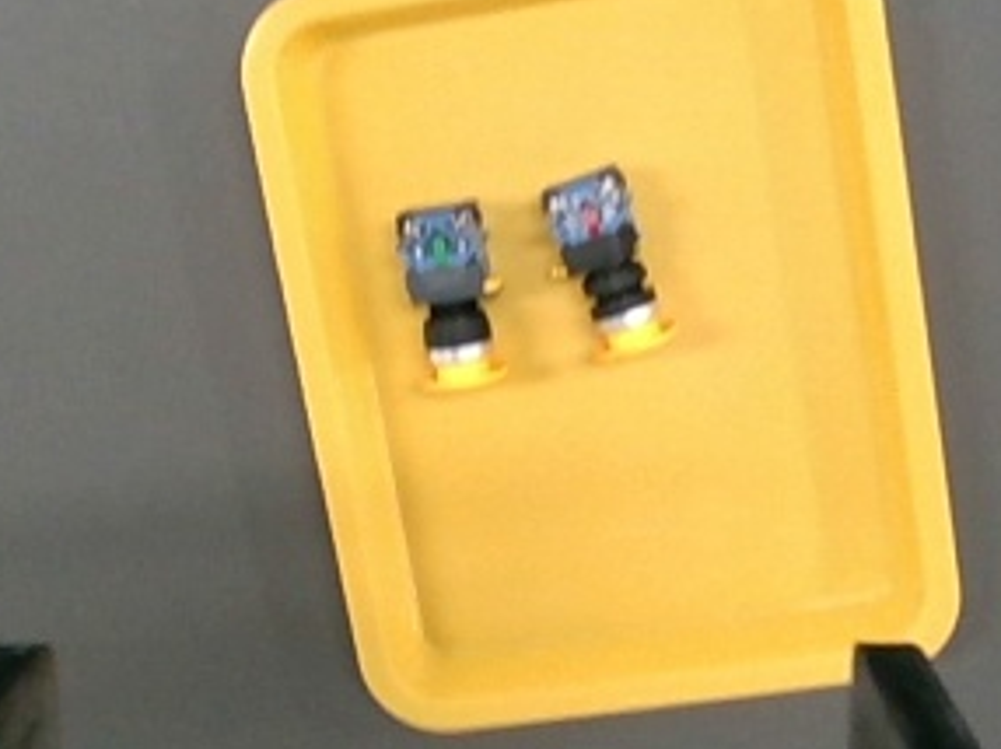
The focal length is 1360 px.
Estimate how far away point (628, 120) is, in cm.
58.4
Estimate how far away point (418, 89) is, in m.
0.590
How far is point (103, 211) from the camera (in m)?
0.615
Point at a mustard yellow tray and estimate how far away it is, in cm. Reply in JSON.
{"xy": [572, 540], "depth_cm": 61.6}
